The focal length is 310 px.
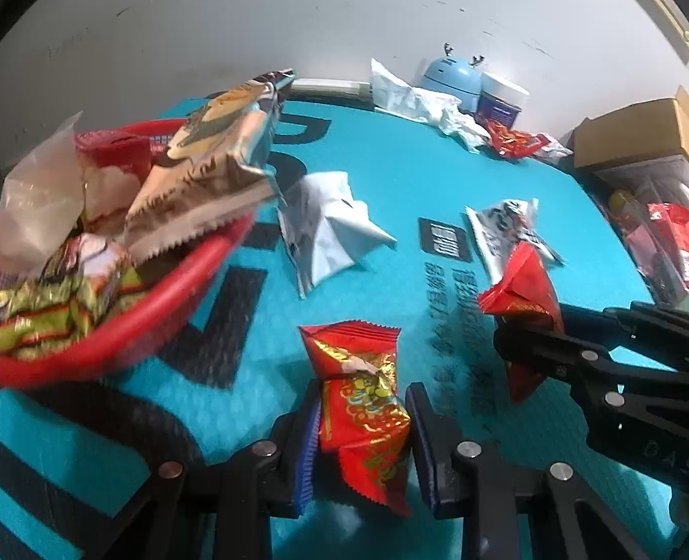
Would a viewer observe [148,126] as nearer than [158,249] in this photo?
No

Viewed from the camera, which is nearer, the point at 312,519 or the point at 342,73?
the point at 312,519

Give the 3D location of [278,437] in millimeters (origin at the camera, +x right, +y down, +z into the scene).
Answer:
(-20, 45, 81)

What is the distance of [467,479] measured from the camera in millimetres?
62

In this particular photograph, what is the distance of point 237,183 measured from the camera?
8.8 cm

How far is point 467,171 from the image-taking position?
29.5 centimetres

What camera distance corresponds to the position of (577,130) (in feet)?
1.297

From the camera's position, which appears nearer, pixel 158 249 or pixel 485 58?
pixel 158 249

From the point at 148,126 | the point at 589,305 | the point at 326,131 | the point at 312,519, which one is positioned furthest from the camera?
the point at 326,131

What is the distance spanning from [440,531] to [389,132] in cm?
35.5

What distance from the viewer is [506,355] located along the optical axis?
12.3 cm

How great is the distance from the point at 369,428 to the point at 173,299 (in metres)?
0.073

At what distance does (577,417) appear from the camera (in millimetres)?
130

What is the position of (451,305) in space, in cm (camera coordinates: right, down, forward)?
(6.1, 1.4, 17.1)

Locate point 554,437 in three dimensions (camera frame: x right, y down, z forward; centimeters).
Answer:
(11.0, 8.1, 12.2)

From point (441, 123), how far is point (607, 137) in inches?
11.47

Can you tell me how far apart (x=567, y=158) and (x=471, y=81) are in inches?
9.80

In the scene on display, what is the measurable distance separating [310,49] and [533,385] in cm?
49.3

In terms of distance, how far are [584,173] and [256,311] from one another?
0.547m

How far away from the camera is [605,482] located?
3.99 inches

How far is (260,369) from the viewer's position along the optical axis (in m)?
0.131

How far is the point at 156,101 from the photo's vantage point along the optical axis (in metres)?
0.426

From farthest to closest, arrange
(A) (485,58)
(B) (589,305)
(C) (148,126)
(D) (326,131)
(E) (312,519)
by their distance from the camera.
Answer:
(A) (485,58), (D) (326,131), (B) (589,305), (C) (148,126), (E) (312,519)
